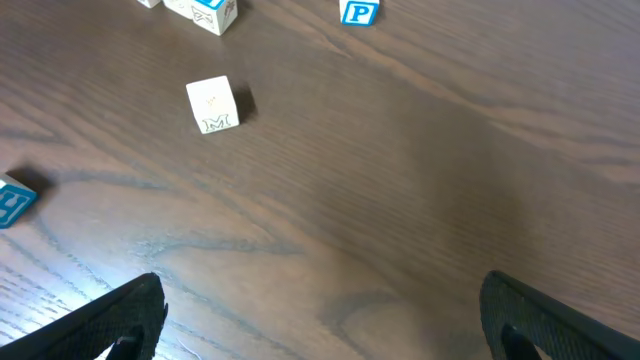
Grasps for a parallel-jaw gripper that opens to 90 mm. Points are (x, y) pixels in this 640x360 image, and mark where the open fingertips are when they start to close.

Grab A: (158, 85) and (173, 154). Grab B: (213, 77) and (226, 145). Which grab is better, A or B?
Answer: B

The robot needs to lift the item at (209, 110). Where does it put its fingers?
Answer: [[182, 118], [248, 104]]

